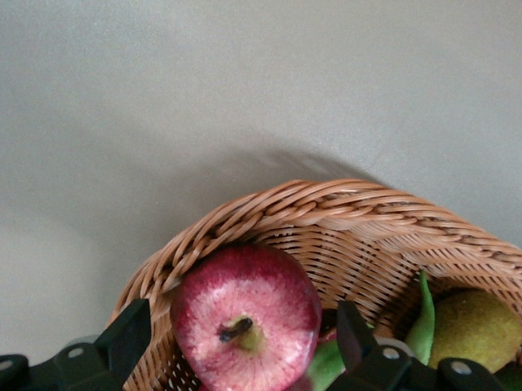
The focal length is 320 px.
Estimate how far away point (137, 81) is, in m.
0.187
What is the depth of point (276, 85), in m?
0.196
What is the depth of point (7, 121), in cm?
18.6
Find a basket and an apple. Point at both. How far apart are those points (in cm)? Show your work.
Basket: at (363, 236), depth ≈ 21.4 cm
Apple: at (245, 309), depth ≈ 14.2 cm
Difference across the image ≈ 7.9 cm
Depth difference = 21.4 − 14.2 = 7.2 cm
Distance = √(difference across the image² + depth difference²) = √(7.9² + 7.2²) = 10.7 cm
